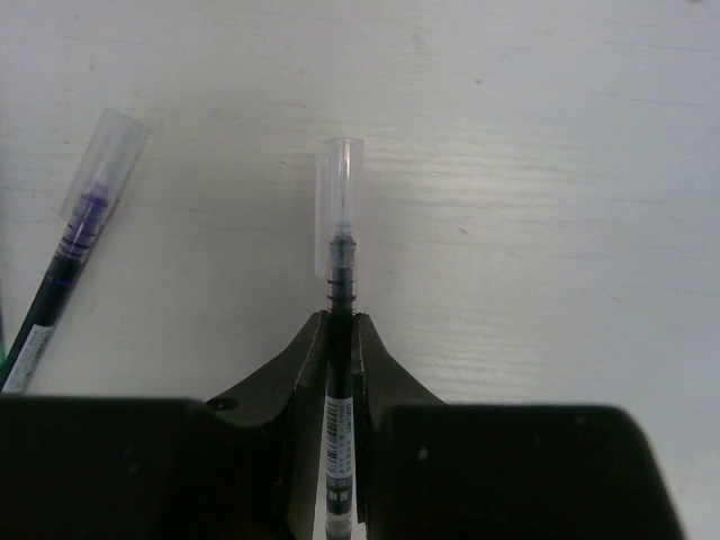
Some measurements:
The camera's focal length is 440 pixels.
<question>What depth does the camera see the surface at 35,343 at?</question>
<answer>approximately 16.3 centimeters</answer>
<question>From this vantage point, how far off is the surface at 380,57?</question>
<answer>approximately 15.8 centimeters</answer>
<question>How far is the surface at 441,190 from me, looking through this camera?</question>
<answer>approximately 16.6 centimeters</answer>
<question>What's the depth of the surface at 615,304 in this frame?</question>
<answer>approximately 17.6 centimeters</answer>
